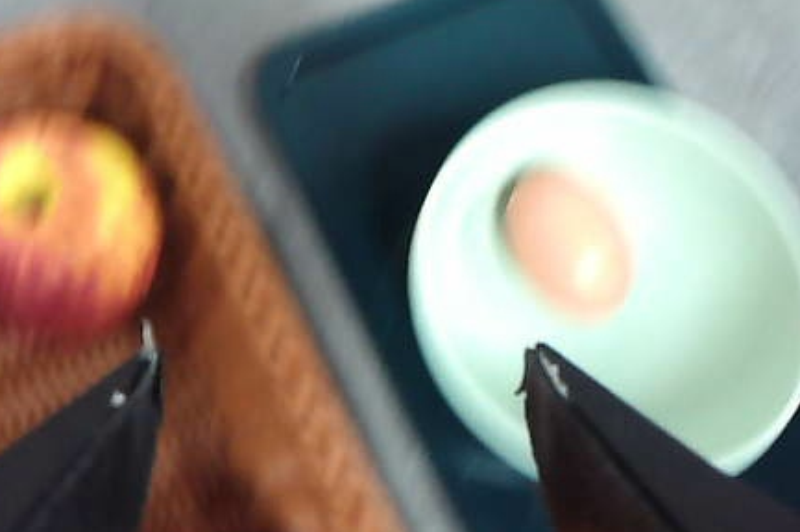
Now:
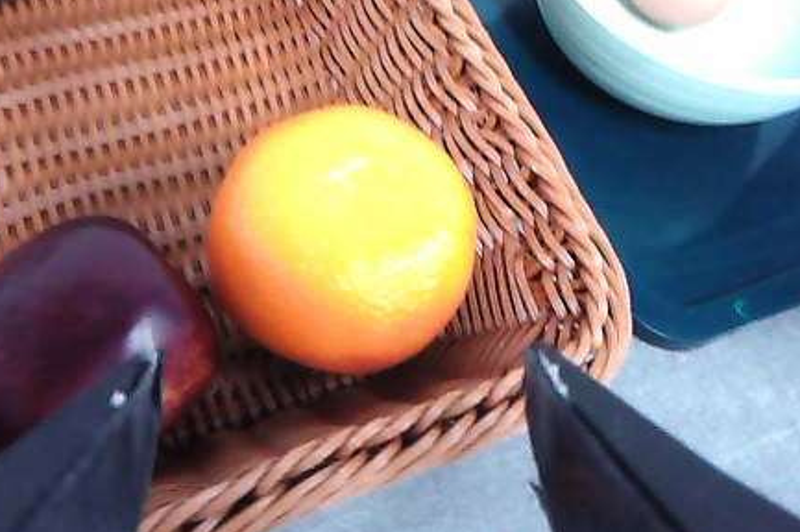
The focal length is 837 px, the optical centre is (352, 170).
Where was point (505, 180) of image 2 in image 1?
out of view
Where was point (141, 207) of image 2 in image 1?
out of view
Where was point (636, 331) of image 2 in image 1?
out of view
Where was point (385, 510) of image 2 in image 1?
out of view
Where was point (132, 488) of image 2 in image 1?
on the gripper
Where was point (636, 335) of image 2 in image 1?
out of view
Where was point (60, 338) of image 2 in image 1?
out of view
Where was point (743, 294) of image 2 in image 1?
out of view
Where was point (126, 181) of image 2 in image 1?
out of view
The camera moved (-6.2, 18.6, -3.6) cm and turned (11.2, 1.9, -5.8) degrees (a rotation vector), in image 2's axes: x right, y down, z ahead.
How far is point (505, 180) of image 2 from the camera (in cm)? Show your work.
In image 1: out of view, so can't triangulate
Depth by eye ~ 25.3 cm
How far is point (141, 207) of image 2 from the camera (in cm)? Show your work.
In image 1: out of view, so can't triangulate
Depth by eye ~ 27.9 cm
